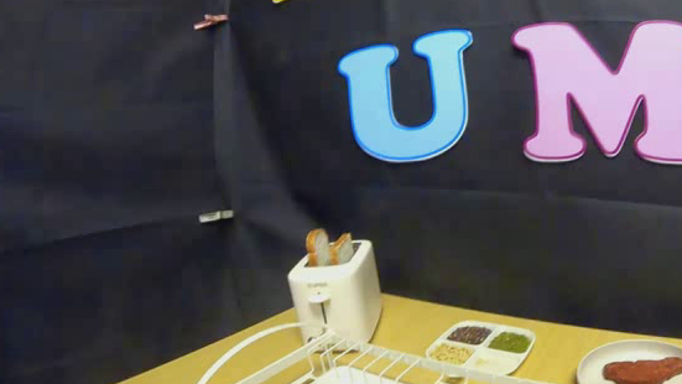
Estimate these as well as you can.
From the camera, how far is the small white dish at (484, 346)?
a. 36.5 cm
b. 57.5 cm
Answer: b
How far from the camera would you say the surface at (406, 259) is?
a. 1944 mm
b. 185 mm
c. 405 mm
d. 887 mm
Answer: d
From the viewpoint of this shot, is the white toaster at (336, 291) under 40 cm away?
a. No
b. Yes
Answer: a
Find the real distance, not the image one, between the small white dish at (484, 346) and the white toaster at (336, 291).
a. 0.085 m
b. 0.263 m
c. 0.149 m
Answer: b
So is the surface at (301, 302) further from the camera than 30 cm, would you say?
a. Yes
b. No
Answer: a
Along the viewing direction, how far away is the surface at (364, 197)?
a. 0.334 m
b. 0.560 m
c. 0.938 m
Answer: c
